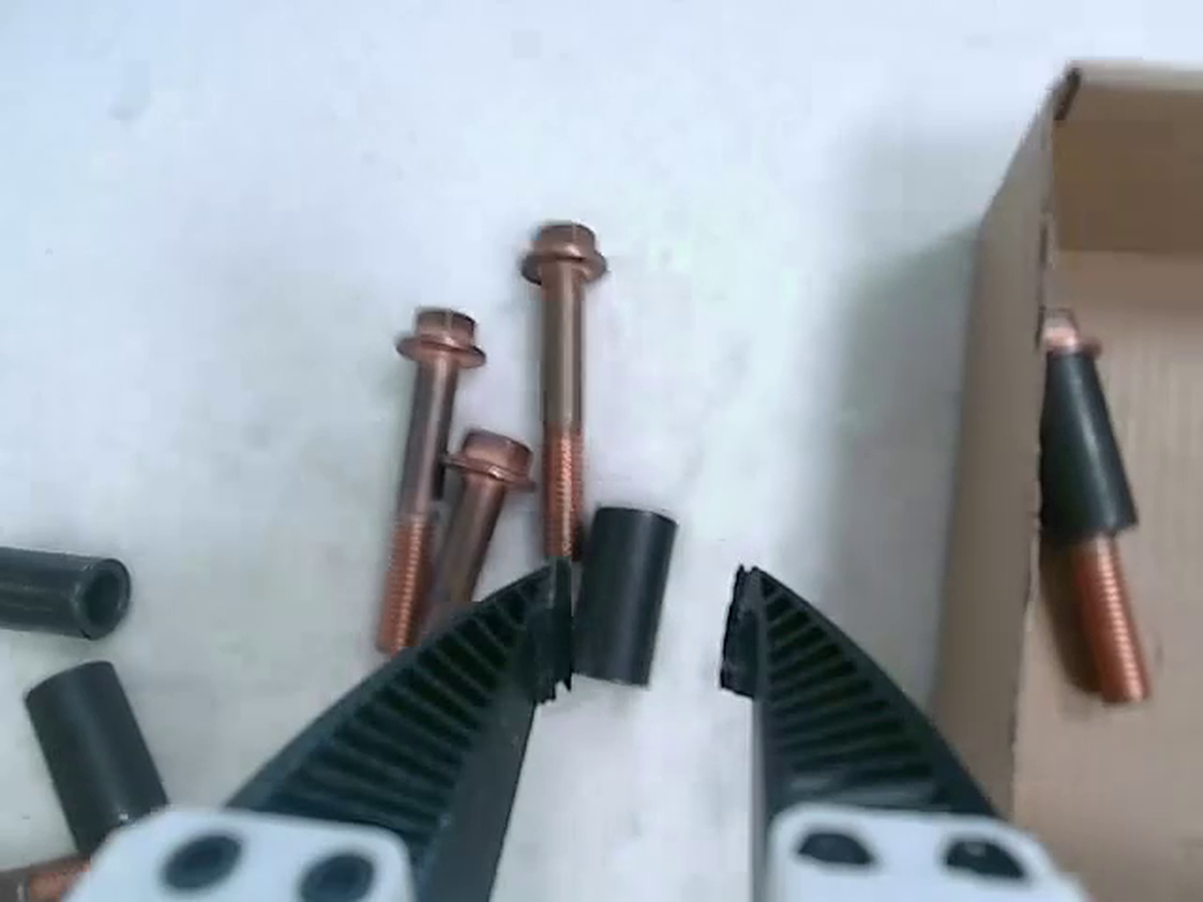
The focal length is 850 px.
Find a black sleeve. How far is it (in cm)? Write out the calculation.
Pixel: (624, 592)
Edge pixels: (604, 679), (635, 507)
Size in the image = sqrt((635 - 604)^2 + (679 - 507)^2) = 175 px
Actual size: about 3.5 cm
Distance from the camera = focal length * actual size / size in the image = 850 * 3.5 / 175 = 17.0 cm
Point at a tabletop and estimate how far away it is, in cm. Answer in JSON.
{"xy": [228, 188], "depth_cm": 21.8}
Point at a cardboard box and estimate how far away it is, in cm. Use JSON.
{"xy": [978, 489], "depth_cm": 16.5}
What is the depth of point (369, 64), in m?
0.224
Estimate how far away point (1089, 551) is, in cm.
16.1
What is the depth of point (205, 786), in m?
0.181
